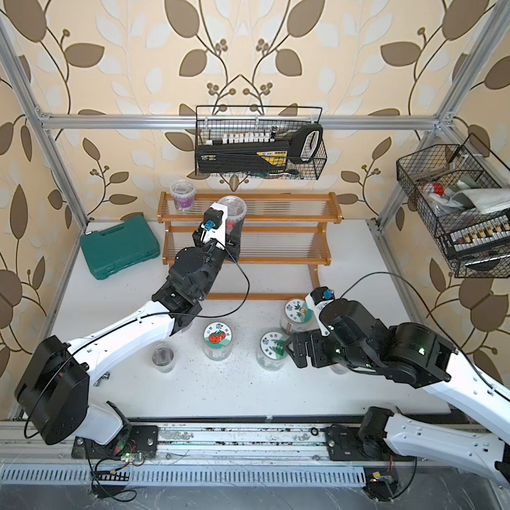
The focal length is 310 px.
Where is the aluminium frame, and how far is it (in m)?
(41, 125), 0.937 m
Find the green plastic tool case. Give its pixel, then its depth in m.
(111, 250), 1.104 m
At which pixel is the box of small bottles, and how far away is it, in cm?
(504, 230), 66.3 cm
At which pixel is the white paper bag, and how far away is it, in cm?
(487, 200), 64.9 cm
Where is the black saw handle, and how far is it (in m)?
(301, 132), 0.840 m
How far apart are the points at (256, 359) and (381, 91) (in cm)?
82.9
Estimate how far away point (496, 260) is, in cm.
68.3
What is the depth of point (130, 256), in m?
1.07
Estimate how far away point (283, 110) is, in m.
0.92
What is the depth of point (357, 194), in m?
1.17
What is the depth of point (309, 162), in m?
0.95
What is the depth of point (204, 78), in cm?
85.2
